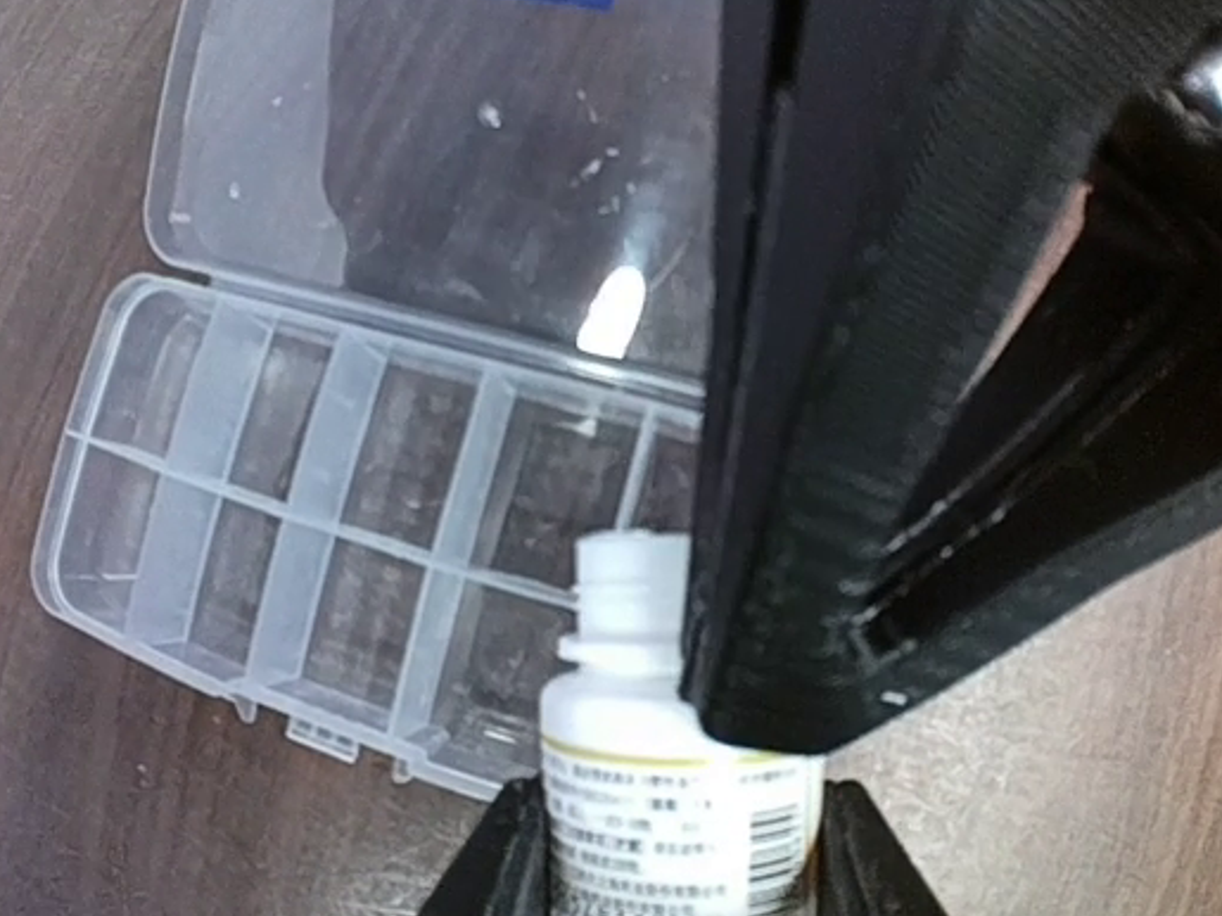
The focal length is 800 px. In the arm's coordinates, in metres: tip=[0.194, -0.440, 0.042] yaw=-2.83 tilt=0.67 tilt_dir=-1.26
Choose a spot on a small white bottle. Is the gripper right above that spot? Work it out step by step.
Small white bottle: pixel (682, 829)
Going straight down, the gripper lands at: (682, 822)
Gap right in the image: about 0.000 m
Gap up in the image: about 0.006 m
Image right, in the arm's axes = (cos(yaw), sin(yaw)) = (cos(-2.83), sin(-2.83)) = (-0.952, -0.307)
Image up, in the arm's axes = (-sin(yaw), cos(yaw)) = (0.307, -0.952)
Move = gap right * image right + gap up * image up = 0.000 * (-0.952, -0.307) + 0.006 * (0.307, -0.952) = (0.002, -0.006) m
Goal = tip + move = (0.194, -0.440) + (0.002, -0.006) = (0.196, -0.446) m
Length of the move = sqrt(0.002^2 + (-0.006)^2) = 0.006 m
Lined up (within 0.02 m)? 0.006 < 0.02, so yes
